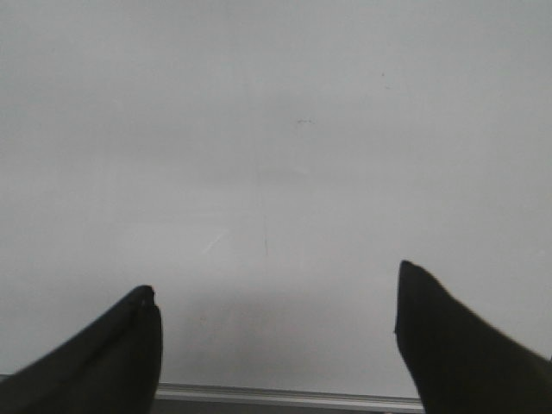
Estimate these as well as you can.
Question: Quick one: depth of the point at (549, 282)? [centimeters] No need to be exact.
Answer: ~31 centimeters

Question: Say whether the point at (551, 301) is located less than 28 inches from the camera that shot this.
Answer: Yes

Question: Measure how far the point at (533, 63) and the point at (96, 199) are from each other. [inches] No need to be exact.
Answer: ~11 inches

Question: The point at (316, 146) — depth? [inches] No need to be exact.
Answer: ~11 inches

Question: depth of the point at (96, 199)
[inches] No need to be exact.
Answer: ~12 inches

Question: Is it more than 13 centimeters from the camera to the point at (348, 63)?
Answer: Yes

